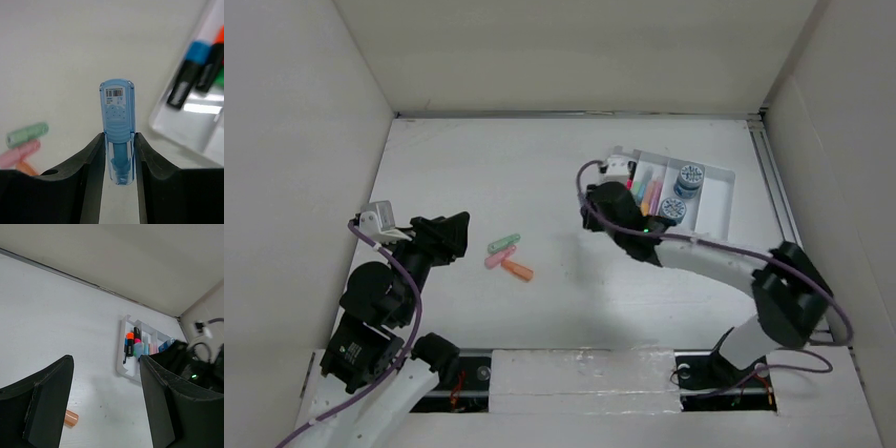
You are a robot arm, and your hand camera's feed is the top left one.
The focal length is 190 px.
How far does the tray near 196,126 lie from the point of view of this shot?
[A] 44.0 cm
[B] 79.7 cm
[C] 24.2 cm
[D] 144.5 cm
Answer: C
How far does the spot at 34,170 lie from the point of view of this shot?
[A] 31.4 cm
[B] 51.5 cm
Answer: A
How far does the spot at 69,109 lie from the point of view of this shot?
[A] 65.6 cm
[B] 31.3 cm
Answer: B
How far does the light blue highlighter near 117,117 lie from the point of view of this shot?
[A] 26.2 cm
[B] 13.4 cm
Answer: B
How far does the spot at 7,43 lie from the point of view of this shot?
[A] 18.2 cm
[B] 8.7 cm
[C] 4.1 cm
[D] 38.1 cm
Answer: D
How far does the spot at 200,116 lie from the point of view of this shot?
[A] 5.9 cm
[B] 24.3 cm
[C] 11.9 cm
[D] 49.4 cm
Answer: B
